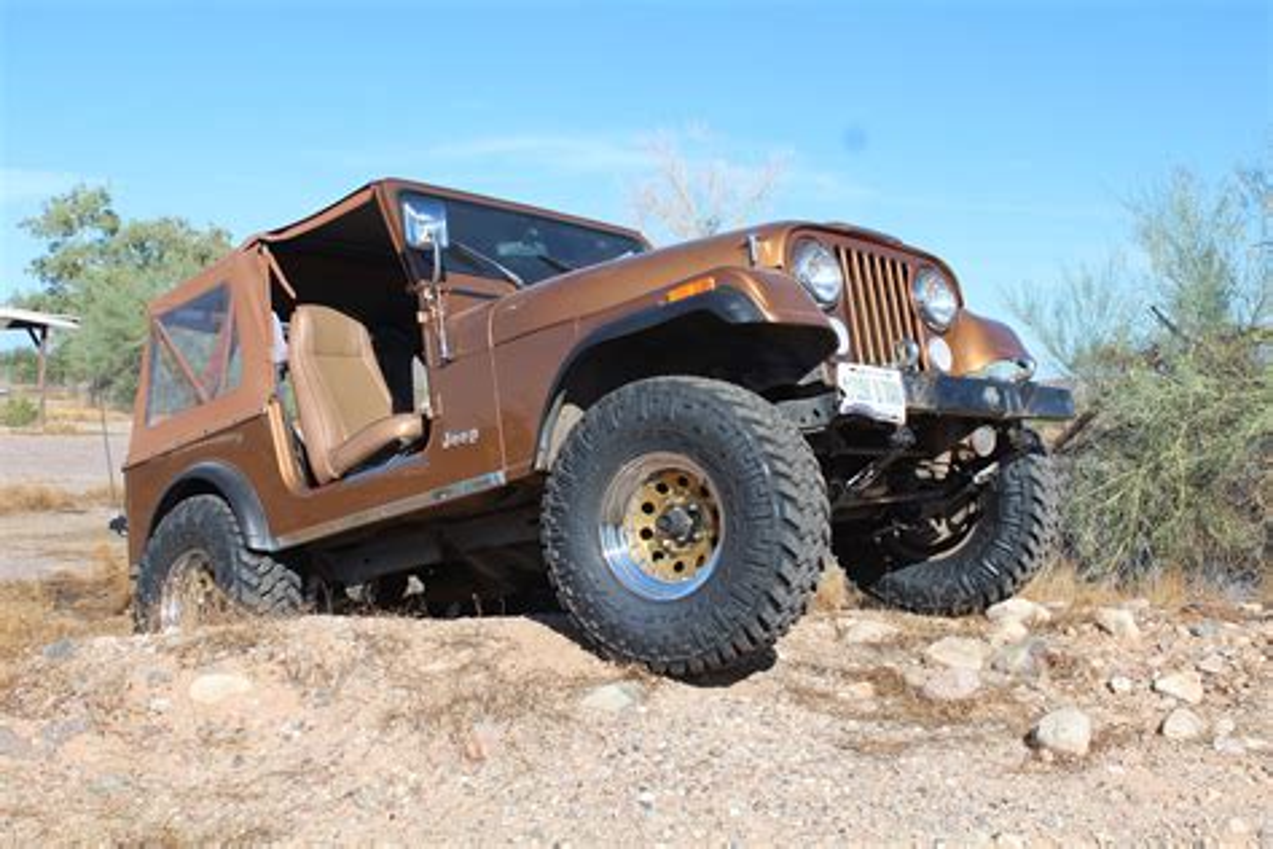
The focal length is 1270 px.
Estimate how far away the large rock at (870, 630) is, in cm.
567.6
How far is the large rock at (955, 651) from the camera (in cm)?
522.7
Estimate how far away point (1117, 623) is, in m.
5.660
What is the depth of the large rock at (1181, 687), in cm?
472.3
